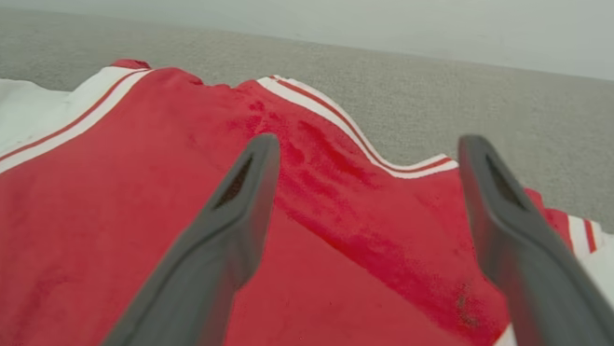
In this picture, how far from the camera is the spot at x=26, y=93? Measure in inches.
12.8

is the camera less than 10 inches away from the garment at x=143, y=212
yep

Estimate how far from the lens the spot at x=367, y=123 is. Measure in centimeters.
31.5

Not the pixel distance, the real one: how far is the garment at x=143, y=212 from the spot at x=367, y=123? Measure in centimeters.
16.6

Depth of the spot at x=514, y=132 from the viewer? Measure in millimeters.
321

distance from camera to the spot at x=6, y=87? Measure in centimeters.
33.0

